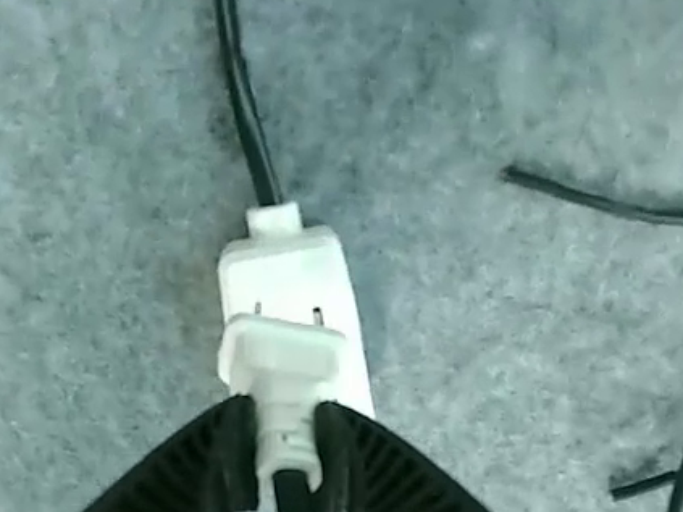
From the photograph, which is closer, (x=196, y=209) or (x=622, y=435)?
(x=196, y=209)

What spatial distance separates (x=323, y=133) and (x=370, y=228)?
0.083 feet

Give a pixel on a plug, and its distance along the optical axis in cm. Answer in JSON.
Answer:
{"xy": [281, 354], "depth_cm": 13.0}

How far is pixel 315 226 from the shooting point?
0.169 meters

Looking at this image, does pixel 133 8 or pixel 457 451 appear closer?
pixel 133 8

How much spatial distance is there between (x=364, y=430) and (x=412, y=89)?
0.278ft

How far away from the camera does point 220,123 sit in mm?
165

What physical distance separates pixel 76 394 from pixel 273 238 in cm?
6.4

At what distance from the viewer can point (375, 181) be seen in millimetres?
172

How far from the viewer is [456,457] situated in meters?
0.193

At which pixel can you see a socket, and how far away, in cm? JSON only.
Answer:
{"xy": [291, 270], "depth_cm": 15.7}

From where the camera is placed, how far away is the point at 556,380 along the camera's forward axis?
19.1cm

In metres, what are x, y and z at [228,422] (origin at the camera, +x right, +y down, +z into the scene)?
(-0.018, 0.026, 0.115)

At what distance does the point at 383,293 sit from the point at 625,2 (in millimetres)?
87

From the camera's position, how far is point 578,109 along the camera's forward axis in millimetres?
173

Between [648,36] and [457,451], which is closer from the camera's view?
[648,36]

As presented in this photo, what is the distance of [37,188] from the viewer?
0.536 feet

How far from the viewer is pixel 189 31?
15.9 cm

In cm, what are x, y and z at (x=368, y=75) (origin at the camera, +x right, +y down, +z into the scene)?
(0.6, -4.1, 16.5)
